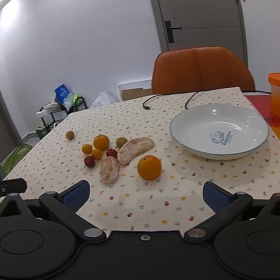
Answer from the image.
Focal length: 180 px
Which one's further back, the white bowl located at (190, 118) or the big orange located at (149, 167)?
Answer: That's the white bowl.
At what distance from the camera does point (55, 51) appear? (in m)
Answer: It's about 1.769 metres away.
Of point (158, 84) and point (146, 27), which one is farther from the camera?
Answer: That's point (146, 27).
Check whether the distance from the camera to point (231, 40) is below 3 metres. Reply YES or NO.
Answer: YES
